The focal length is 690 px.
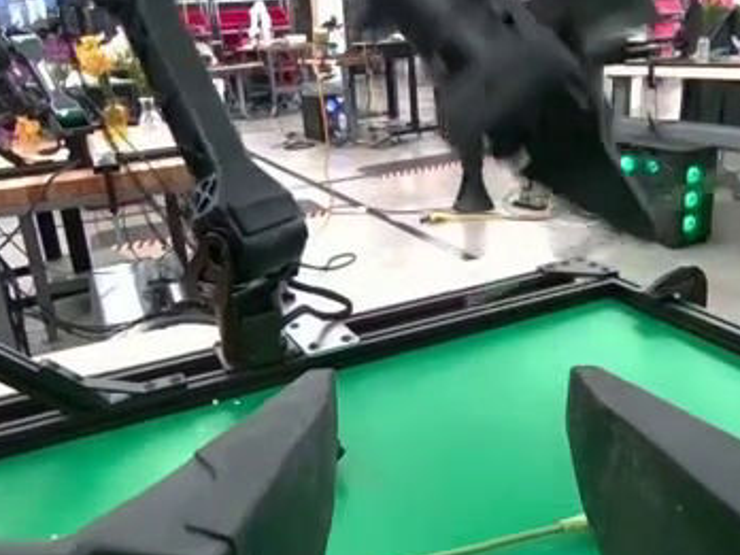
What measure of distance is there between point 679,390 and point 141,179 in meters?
1.433

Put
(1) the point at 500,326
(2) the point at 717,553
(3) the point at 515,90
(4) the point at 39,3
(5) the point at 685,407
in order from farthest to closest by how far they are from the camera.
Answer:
(4) the point at 39,3
(1) the point at 500,326
(5) the point at 685,407
(3) the point at 515,90
(2) the point at 717,553

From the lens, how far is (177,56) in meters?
0.546

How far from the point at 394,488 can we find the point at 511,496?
74mm

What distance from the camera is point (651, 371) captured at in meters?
0.560

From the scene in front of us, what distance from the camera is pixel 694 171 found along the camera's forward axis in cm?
312.1

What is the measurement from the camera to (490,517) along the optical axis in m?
0.411

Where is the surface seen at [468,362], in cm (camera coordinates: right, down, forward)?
(8.6, 7.4, 59.9)

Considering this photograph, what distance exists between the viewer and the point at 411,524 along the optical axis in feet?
1.352

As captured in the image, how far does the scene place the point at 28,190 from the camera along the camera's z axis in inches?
62.65

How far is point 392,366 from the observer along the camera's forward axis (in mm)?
600

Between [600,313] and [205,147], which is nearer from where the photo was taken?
[205,147]

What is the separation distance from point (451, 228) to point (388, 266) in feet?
2.078

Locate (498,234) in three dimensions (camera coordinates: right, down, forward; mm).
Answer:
(656, -216, 3514)

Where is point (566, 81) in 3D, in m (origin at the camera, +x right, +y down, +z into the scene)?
(0.094, -0.093, 0.329)

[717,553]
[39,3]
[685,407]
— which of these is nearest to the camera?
[717,553]

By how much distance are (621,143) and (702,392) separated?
3.151 metres

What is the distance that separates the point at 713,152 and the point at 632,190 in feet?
10.365

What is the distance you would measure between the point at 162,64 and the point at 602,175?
357 mm

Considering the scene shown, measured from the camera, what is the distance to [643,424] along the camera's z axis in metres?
0.081

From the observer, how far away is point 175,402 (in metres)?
0.550

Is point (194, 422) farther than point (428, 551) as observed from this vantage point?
Yes

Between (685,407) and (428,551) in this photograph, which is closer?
(428,551)
